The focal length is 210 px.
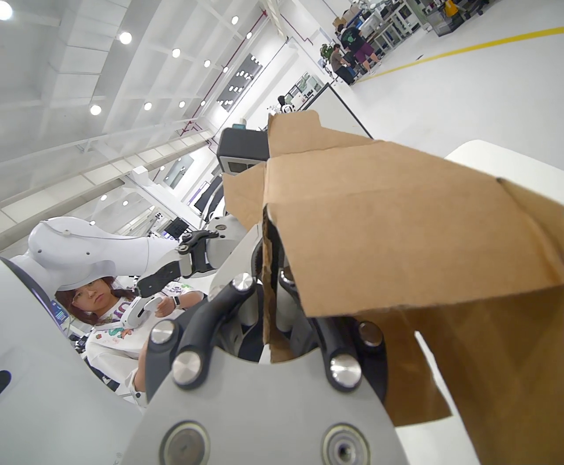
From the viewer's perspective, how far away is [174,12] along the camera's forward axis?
12.699ft

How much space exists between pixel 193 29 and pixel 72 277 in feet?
20.460

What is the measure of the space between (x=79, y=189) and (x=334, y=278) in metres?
6.121

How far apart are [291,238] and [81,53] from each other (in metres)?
5.533

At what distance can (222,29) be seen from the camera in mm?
5141

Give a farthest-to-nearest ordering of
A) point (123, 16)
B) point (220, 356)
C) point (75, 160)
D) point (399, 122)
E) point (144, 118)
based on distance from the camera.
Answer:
point (144, 118) > point (75, 160) > point (123, 16) > point (399, 122) > point (220, 356)

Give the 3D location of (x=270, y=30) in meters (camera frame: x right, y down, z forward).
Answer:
(-0.169, -5.398, 5.723)

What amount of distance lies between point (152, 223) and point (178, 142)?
2634mm

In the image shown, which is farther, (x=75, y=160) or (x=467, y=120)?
(x=75, y=160)

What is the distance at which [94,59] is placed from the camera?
356.3cm

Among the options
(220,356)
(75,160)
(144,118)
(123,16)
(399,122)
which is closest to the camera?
(220,356)

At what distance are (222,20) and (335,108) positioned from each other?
18.669 feet

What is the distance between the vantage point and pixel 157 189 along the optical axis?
18.310ft

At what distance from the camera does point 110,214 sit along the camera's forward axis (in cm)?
527.3

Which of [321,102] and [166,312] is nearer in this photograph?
[166,312]

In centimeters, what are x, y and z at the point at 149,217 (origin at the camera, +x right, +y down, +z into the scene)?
(-351.2, -6.5, 572.5)

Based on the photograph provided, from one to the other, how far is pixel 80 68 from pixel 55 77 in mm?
471

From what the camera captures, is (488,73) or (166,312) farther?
(488,73)

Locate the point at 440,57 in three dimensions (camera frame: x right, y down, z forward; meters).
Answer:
(1.861, -1.828, 2.164)

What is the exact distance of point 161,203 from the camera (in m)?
5.402

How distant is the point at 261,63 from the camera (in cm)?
595.9

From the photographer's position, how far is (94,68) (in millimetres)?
3672

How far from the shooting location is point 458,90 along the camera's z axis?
1.555 metres
